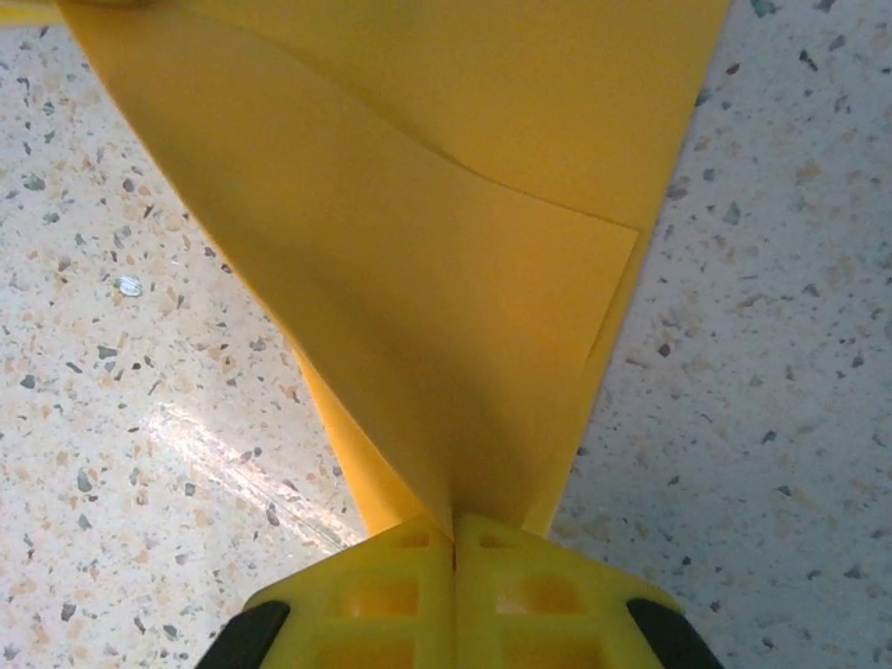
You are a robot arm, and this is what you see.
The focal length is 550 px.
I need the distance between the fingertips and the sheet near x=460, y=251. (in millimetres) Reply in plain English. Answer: My estimate: 50 mm.
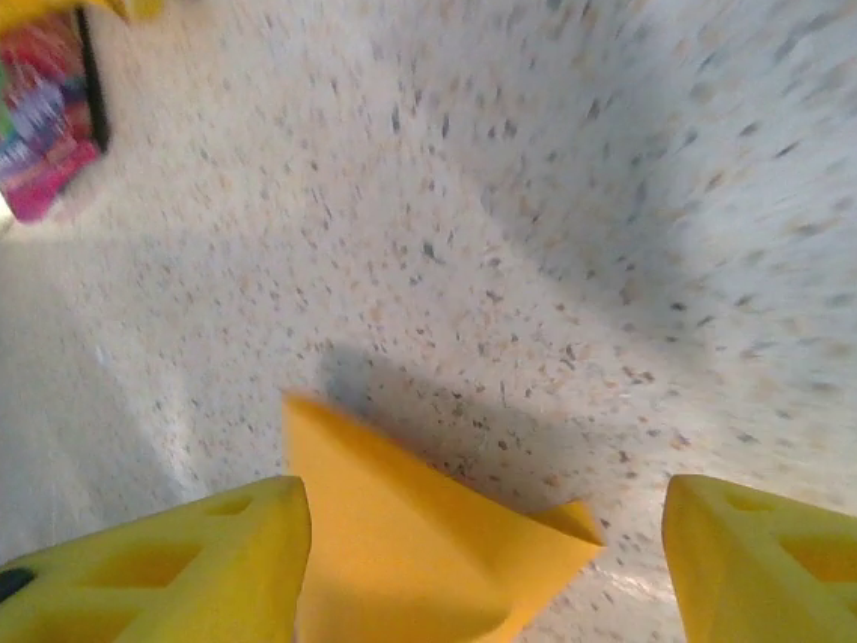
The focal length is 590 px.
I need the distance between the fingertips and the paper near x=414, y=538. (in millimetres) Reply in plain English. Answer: My estimate: 50 mm.
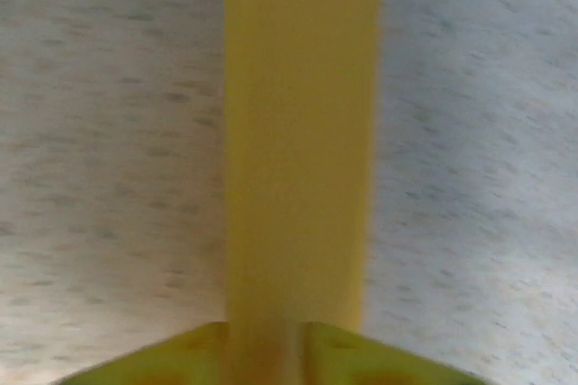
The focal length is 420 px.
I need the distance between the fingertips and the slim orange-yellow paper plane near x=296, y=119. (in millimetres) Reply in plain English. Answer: My estimate: 74 mm.
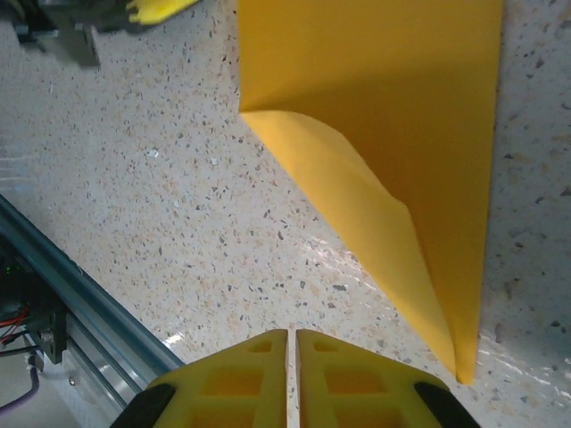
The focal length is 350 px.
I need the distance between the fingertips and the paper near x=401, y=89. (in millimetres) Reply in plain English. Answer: My estimate: 84 mm.
